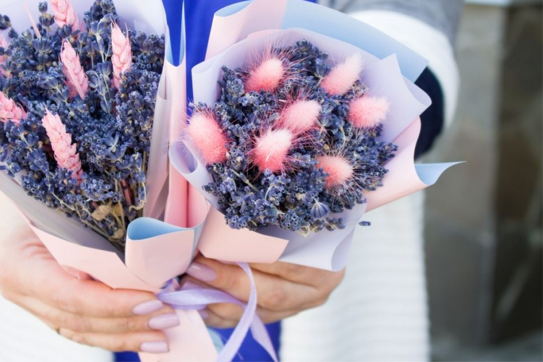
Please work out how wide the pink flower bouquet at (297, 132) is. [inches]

I'd estimate 5.4in.

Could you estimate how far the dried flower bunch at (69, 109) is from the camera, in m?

Around 0.423m.

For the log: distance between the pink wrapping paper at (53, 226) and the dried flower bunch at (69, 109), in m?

I'd say 0.079m.

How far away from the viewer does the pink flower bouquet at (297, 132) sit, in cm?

Approximately 41.6cm.

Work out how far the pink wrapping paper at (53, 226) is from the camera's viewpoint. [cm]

46.5cm or so.

